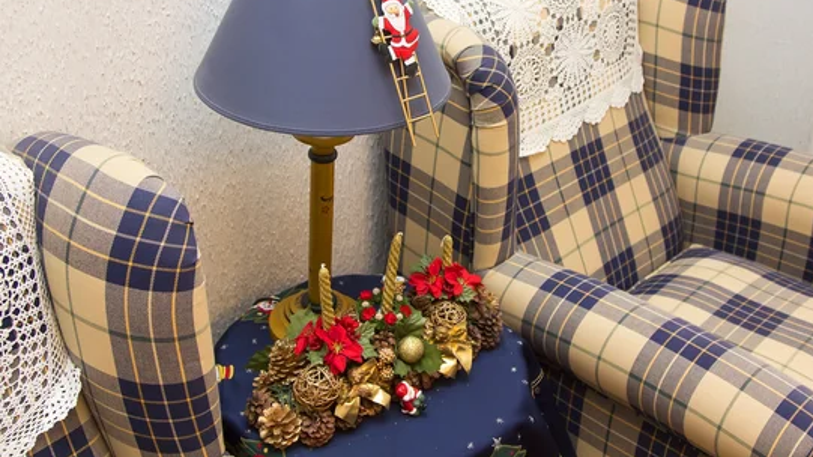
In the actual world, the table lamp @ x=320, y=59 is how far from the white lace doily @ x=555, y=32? distance from the table lamp @ x=320, y=59 to the white lace doily @ x=555, y=32 is roughly 73 centimetres
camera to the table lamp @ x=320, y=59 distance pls The estimated depth of the table lamp @ x=320, y=59 from the camera is 192 centimetres.
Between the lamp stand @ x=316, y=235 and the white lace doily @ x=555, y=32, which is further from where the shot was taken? Between the white lace doily @ x=555, y=32 and the lamp stand @ x=316, y=235, the object deeper in the scene is the white lace doily.
